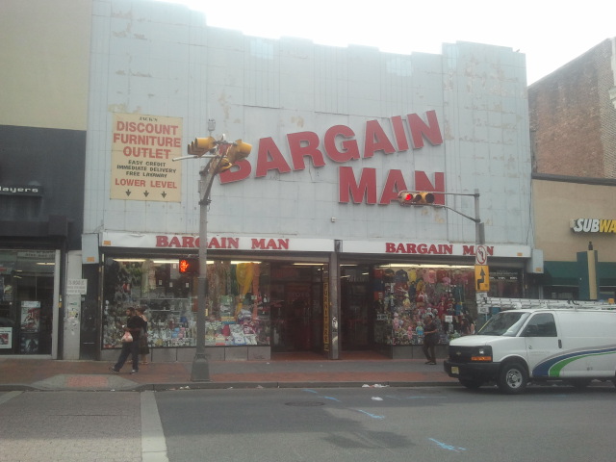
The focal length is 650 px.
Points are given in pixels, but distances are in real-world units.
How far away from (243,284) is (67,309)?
5.46 metres

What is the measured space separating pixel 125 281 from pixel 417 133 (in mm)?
11254

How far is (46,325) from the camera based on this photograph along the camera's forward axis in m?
19.5

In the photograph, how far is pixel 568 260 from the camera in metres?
24.6

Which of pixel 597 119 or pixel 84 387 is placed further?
pixel 597 119

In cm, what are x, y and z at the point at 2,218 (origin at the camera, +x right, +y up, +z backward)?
(-905, 38, -1911)

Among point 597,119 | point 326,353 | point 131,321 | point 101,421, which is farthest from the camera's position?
point 597,119

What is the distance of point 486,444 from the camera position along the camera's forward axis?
9258 mm

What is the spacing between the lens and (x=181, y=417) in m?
11.2

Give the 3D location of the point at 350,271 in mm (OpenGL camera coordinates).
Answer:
(1613, -1540, -24297)

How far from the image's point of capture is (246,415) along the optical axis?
11492mm

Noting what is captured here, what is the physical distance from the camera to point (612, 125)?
2898 cm

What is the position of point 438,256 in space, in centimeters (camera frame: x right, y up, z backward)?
(463, -91, -2292)

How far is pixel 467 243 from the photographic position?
23281 mm

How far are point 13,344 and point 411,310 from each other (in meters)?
13.0

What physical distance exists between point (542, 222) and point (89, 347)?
54.9 feet

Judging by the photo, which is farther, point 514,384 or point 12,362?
point 12,362

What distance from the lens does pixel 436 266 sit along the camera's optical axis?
23172 mm

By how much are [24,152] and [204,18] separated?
7.13 meters

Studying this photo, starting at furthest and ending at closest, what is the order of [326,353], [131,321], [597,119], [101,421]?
[597,119], [326,353], [131,321], [101,421]

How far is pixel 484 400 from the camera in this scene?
46.1 feet

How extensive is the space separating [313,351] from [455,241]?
6.55 m
